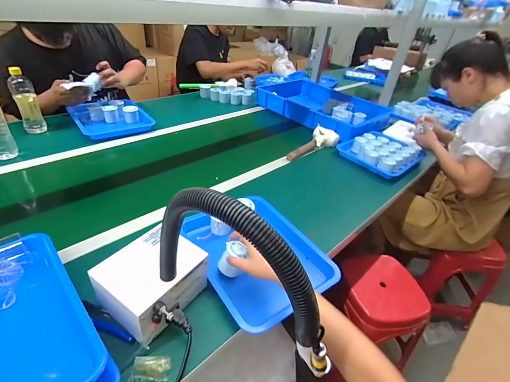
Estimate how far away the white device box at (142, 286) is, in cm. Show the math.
Opposite edges: (186, 239), (111, 315)
True span ≈ 19.8 cm
Span in pixels = sqrt((186 - 111)^2 + (315 - 239)^2) = 107 px
Focal length ≈ 280 px
Depth = focal length * true span / span in pixels = 280 * 19.8 / 107 = 51.8 cm
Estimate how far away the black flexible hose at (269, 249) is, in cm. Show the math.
Opposite edges: (161, 229), (316, 301)
True span ≈ 21.5 cm
Span in pixels = sqrt((316 - 161)^2 + (301 - 229)^2) = 171 px
Depth = focal length * true span / span in pixels = 280 * 21.5 / 171 = 35.2 cm
